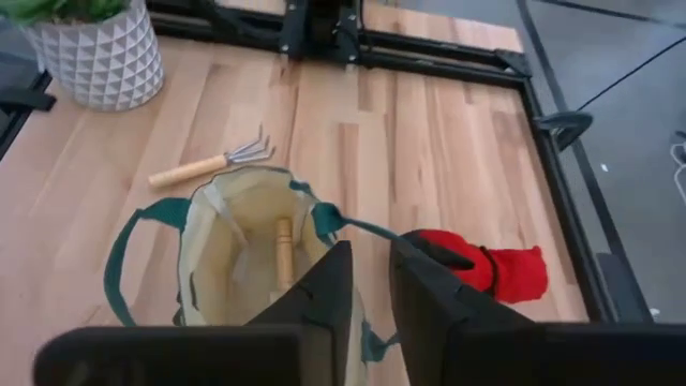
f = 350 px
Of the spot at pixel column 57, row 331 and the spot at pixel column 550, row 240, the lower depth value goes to the spot at pixel column 57, row 331.
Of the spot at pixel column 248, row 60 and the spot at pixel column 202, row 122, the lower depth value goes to the spot at pixel column 202, row 122.
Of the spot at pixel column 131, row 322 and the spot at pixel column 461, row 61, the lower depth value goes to the spot at pixel column 131, row 322.
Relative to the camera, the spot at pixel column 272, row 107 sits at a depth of 50.9 cm.
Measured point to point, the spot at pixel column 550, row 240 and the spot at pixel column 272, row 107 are 43.2 cm apart.
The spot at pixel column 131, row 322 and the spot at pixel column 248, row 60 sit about 43.0 cm from each other.
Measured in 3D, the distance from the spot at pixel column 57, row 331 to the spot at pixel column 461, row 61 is 68.3 cm.
